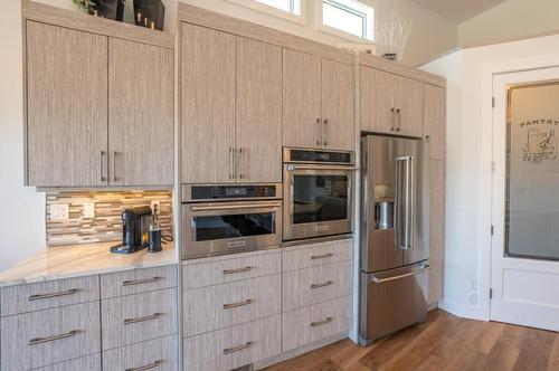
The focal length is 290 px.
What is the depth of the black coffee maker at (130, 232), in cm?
208.4
